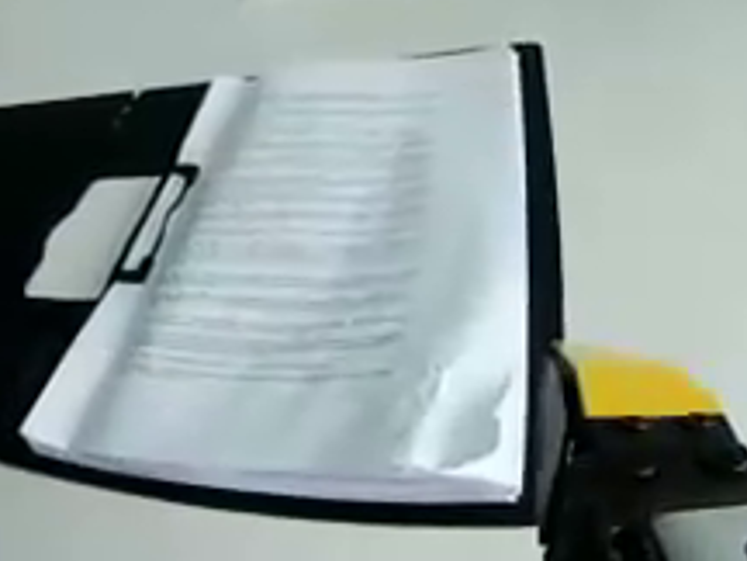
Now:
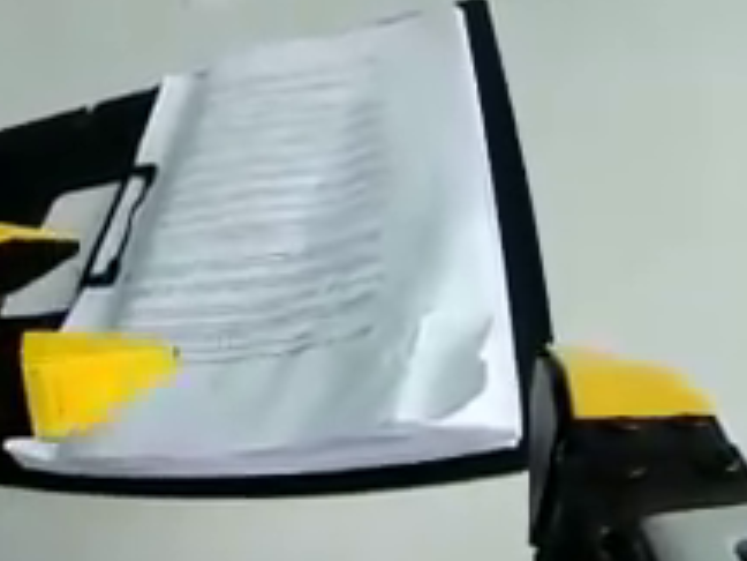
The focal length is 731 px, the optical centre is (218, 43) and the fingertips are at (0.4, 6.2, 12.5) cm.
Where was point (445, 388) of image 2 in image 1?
[458, 439]
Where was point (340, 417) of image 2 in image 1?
[354, 452]
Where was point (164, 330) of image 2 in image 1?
[189, 338]
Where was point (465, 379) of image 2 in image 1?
[478, 433]
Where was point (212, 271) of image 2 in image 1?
[242, 286]
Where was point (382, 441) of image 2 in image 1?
[393, 481]
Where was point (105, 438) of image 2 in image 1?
[122, 436]
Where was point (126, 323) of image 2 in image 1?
[152, 325]
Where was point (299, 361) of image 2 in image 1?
[319, 391]
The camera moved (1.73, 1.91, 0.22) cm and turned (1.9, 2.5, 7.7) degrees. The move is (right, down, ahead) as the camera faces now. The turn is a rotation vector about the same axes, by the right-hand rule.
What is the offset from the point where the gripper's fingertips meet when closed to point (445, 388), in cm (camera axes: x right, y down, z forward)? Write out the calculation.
Match in image 1: (458, 439)
Lens distortion: too large to triangulate
Depth by eye ≈ 22.5 cm
Right of the camera ≈ 7.9 cm
Down from the camera ≈ 12.0 cm
From the fingertips = (right, down, depth) − fingertips = (7.9, 12.0, 22.5) − (0.4, 6.2, 12.5) = (7.5, 5.8, 10.0) cm
Between the fingers? no
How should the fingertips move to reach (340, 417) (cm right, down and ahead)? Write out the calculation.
Match in image 1: (354, 452)
Lens distortion: too large to triangulate
Depth by eye ≈ 23.4 cm
Right of the camera ≈ 4.3 cm
Down from the camera ≈ 13.3 cm
From the fingertips = (right, down, depth) − fingertips = (4.3, 13.3, 23.4) − (0.4, 6.2, 12.5) = (3.9, 7.1, 10.9) cm
Between the fingers? no
